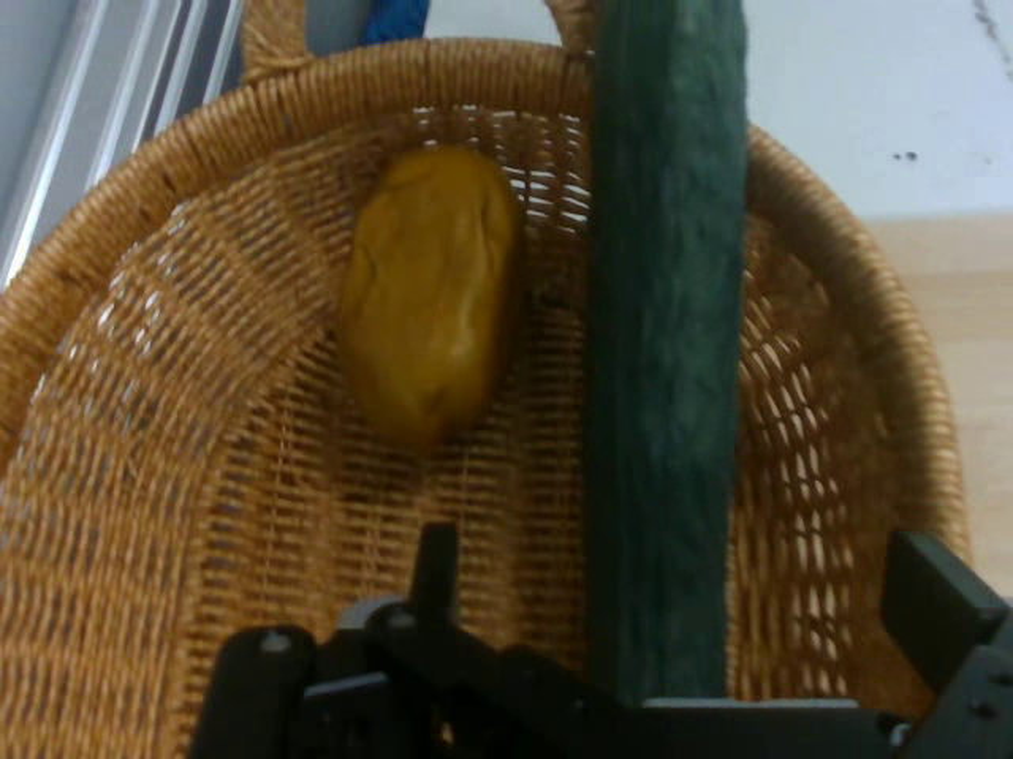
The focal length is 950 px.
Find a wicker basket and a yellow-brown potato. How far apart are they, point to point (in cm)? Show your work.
Wicker basket: at (198, 489), depth ~ 32.0 cm
Yellow-brown potato: at (431, 293), depth ~ 26.6 cm
Offset across the image ~ 10.2 cm
Depth offset = 32.0 - 26.6 = 5.4 cm
Distance = sqrt(offset across the image**2 + depth offset**2) = sqrt(10.2**2 + 5.4**2) = 11.5 cm
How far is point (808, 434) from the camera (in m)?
0.268
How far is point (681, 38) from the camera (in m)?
0.217
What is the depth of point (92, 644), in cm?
29.3
